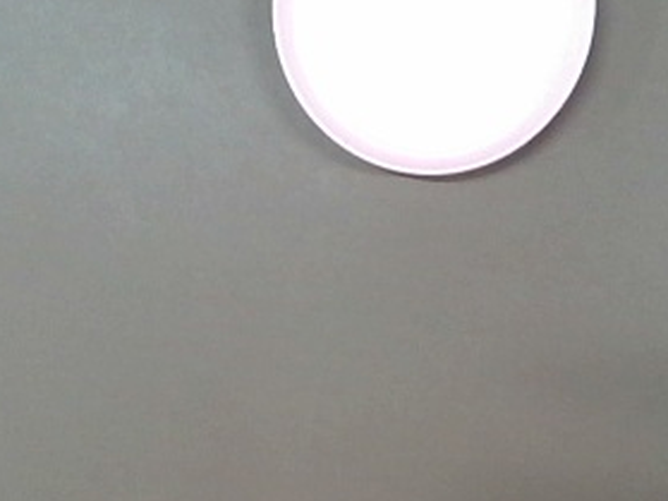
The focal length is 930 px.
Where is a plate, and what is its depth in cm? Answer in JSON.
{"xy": [432, 5], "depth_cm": 58.2}
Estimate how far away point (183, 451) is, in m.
0.66
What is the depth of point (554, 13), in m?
0.57
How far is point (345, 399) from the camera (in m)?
0.65
